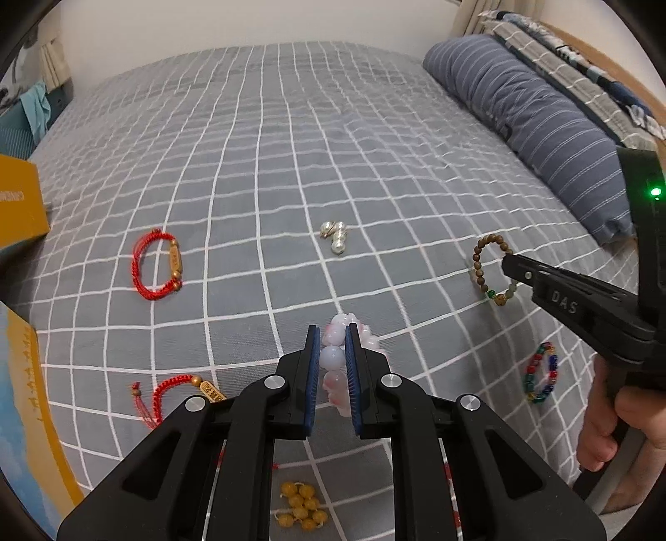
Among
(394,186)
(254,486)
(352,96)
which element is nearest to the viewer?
(254,486)

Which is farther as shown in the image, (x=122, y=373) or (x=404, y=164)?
(x=404, y=164)

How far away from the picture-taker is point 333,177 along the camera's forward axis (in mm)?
290

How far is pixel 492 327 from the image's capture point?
0.653 feet

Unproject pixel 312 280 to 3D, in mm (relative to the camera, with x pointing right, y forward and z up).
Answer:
(-15, 202, -6)

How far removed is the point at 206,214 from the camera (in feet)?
0.766

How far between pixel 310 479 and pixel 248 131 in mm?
438

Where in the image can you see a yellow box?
(16, 199)

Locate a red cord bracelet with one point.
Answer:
(155, 266)

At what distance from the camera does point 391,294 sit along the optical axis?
0.670 feet

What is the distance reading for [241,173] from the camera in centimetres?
27.8

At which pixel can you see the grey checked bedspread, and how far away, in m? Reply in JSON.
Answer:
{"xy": [291, 166], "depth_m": 0.296}

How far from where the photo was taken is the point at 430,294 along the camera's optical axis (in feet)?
0.688

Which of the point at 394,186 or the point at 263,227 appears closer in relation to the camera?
the point at 263,227

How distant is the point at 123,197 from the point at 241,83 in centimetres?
46.1

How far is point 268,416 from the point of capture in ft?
0.203

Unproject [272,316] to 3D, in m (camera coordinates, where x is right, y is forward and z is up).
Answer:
(-0.043, 0.181, -0.031)

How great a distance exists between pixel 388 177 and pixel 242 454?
0.320 m

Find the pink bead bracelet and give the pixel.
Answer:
[334, 336]

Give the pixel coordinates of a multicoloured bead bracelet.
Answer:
(541, 379)

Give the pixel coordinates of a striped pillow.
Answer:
(532, 121)

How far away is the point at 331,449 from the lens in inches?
5.41

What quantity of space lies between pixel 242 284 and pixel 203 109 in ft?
1.452
